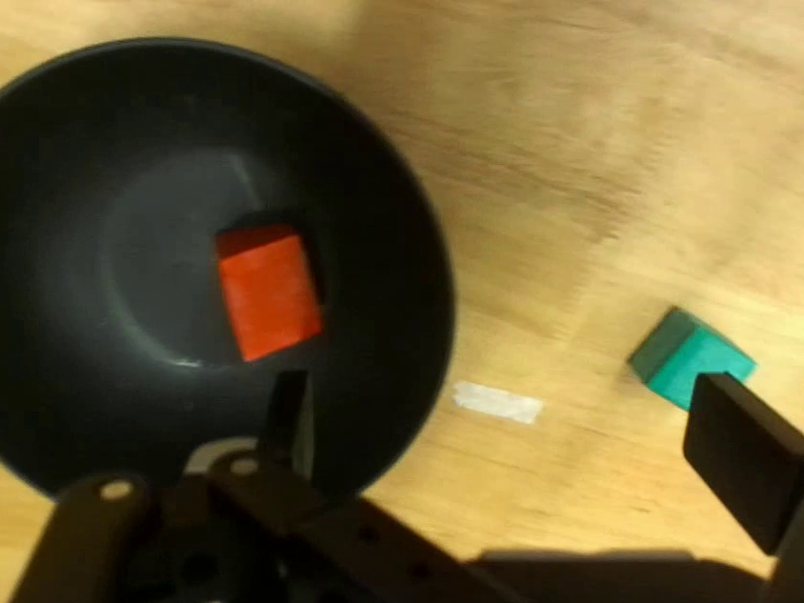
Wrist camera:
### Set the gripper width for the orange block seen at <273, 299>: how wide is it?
3.4 centimeters

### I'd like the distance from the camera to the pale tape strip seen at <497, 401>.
31.4 centimeters

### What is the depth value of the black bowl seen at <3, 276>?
25.6 centimeters

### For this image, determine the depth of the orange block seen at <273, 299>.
26.4 centimeters

